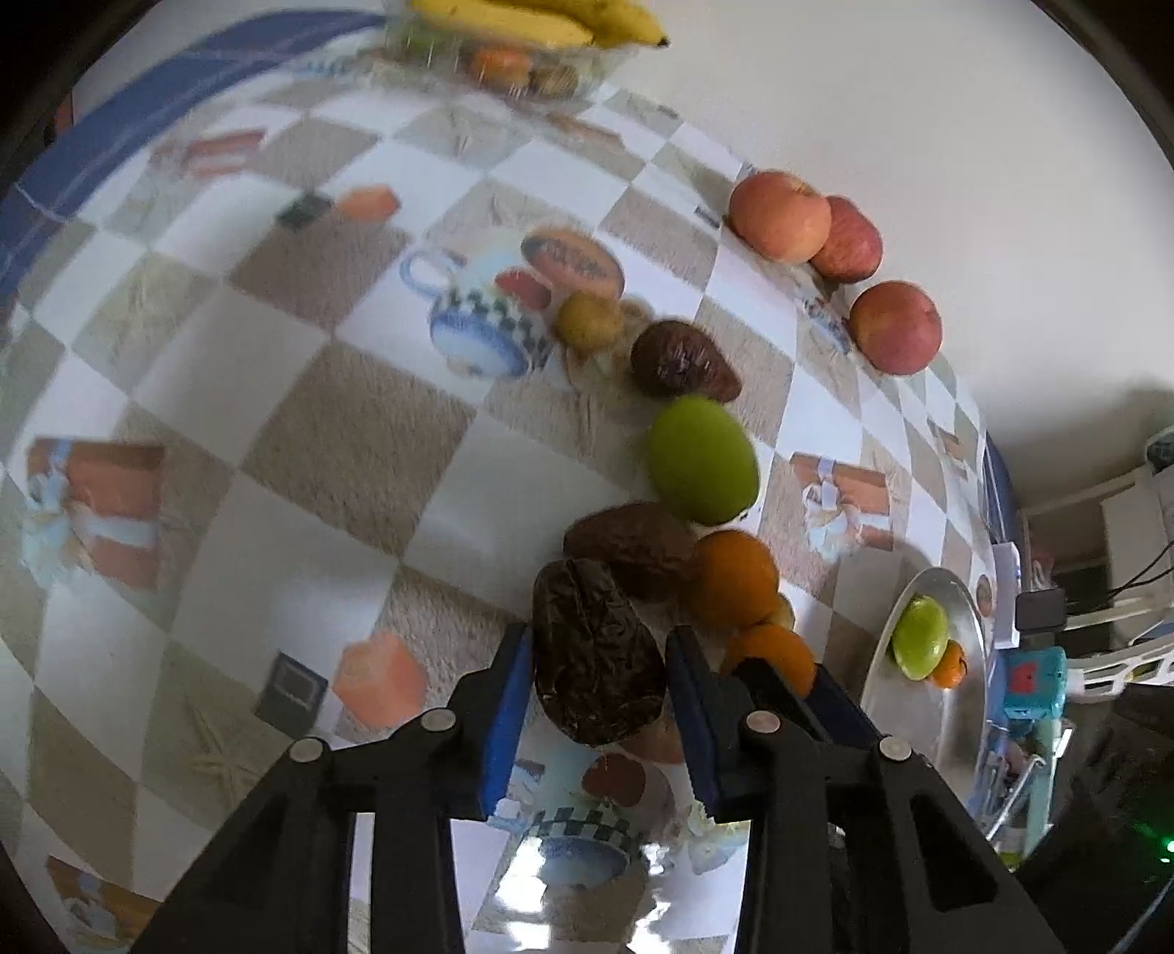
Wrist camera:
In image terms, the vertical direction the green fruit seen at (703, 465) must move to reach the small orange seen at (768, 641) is down.
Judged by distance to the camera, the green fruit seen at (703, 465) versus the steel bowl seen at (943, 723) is closer.
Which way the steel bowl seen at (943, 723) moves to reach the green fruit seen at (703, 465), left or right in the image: left.
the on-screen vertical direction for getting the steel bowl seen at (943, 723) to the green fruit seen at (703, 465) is up
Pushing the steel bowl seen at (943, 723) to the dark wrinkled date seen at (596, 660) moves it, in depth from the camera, closer
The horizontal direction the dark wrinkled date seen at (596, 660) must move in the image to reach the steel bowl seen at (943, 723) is right.
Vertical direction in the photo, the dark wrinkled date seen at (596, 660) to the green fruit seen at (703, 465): up.
